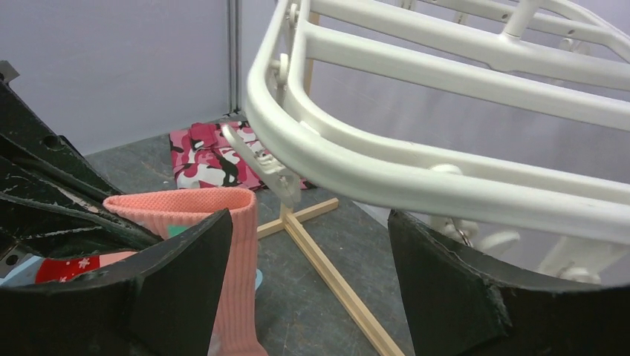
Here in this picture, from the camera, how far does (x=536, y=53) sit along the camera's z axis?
22.1 cm

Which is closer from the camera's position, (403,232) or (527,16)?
(403,232)

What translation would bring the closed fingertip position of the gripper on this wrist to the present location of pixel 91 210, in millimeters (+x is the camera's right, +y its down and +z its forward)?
(-115, 0, 18)

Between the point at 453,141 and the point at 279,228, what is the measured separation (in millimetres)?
372

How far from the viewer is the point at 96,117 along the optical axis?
80.4 centimetres

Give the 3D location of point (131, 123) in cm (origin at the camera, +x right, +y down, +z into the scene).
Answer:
(-49.7, -15.2, 87.1)

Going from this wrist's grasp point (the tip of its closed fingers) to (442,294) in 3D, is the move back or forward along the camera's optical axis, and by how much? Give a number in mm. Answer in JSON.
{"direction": "back", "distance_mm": 61}

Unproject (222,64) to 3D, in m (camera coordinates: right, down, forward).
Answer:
(-0.272, -0.343, 0.959)

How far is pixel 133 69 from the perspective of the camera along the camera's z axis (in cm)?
80.1

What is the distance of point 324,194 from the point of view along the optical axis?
30.44 inches

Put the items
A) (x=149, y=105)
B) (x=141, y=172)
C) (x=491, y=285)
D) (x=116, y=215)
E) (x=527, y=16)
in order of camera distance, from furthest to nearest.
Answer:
1. (x=149, y=105)
2. (x=141, y=172)
3. (x=527, y=16)
4. (x=116, y=215)
5. (x=491, y=285)

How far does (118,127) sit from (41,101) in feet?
0.558

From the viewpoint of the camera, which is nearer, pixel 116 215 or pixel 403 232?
pixel 403 232

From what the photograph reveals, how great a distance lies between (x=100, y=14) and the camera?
2.283ft

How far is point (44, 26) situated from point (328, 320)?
796 millimetres

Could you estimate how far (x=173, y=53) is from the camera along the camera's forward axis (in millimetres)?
846

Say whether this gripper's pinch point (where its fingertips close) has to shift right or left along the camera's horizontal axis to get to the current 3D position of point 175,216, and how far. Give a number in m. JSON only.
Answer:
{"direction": "left", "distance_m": 0.072}

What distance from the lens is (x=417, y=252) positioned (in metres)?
0.109

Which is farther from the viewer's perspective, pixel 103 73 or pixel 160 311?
pixel 103 73

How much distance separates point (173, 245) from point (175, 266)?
0.012 metres

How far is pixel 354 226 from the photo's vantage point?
70.3 centimetres

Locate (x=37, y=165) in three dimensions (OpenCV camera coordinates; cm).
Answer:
(-14.0, -0.7, 16.2)

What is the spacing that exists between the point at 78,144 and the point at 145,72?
24.9cm

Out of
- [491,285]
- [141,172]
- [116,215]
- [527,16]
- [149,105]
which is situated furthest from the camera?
[149,105]

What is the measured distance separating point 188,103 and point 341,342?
0.782 meters

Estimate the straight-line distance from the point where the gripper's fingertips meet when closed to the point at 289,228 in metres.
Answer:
0.514

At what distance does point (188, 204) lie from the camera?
183mm
